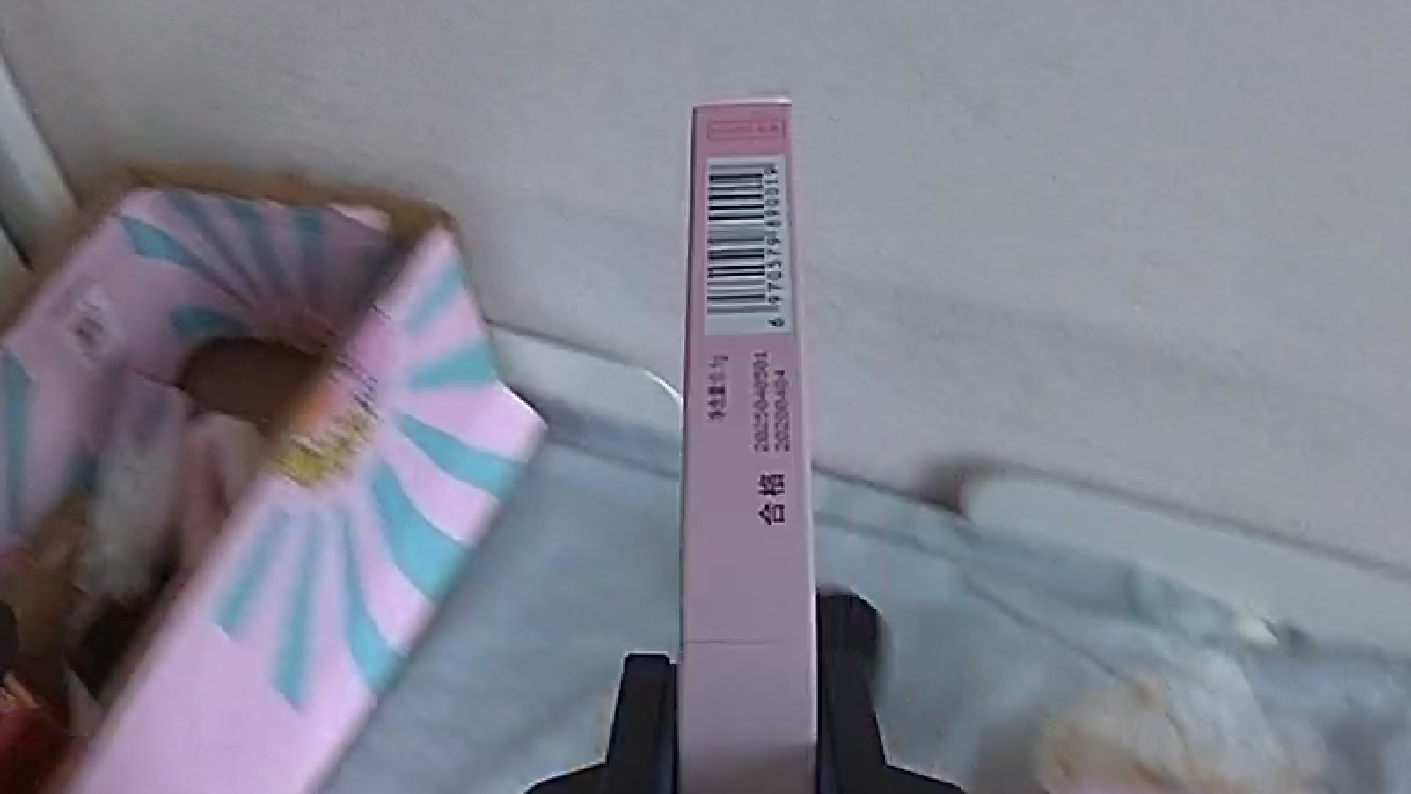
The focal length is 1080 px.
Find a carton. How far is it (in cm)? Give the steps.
Pixel: (746, 448)
Endpoints: (680, 641), (816, 645)
Apparent size = √((816 - 680)² + (645 - 641)²) = 136 px
Actual size ≈ 1.3 cm
Depth = focal length · actual size / apparent size = 1080 · 1.3 / 136 = 10.3 cm
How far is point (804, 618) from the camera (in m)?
0.102
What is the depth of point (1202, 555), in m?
0.323
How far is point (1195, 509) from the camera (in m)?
0.318
